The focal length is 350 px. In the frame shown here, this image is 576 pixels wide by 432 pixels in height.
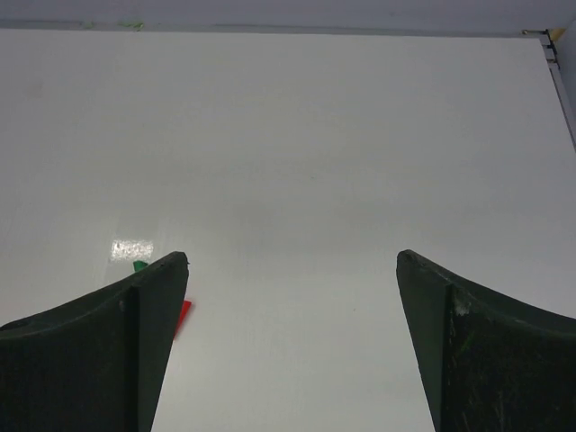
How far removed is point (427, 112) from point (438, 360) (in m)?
0.432

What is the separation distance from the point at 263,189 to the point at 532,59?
43.9 centimetres

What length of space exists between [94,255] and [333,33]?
45.1 centimetres

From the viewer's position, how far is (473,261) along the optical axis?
15.52 inches

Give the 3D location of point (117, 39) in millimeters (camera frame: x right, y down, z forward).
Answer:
(-263, -271, 521)

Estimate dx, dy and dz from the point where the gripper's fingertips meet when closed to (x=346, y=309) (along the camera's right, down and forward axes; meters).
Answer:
(0.057, 0.078, 0.225)

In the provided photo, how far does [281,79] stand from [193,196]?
209 millimetres

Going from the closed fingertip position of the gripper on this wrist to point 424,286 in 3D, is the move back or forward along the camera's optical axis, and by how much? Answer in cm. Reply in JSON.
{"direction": "back", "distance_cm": 3.1}

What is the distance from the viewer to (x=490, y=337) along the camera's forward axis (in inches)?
3.12

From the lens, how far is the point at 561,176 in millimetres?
435

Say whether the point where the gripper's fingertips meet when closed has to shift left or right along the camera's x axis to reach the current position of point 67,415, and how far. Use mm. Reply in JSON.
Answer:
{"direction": "left", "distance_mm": 47}

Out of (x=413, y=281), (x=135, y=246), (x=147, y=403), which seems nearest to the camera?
(x=147, y=403)

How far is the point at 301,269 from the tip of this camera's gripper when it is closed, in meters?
0.244

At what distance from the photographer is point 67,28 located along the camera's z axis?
1.744ft

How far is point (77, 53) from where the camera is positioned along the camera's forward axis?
1.674ft

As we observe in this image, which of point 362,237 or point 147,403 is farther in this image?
point 362,237

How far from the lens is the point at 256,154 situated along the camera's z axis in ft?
1.464

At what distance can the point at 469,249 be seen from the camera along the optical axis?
1.310 feet

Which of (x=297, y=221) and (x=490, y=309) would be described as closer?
(x=490, y=309)

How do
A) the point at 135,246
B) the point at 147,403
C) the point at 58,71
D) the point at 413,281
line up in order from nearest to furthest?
the point at 147,403 < the point at 413,281 < the point at 135,246 < the point at 58,71

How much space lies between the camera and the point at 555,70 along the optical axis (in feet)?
1.683

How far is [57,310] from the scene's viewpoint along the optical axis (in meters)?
0.088

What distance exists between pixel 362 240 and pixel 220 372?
8.06 inches

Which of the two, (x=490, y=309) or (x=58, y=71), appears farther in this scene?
(x=58, y=71)

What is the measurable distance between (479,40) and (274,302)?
0.487m

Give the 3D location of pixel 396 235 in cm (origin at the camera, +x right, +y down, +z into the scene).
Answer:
(11.8, 1.7, 40.6)

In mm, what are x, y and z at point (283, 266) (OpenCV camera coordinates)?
(-12, 51, 391)
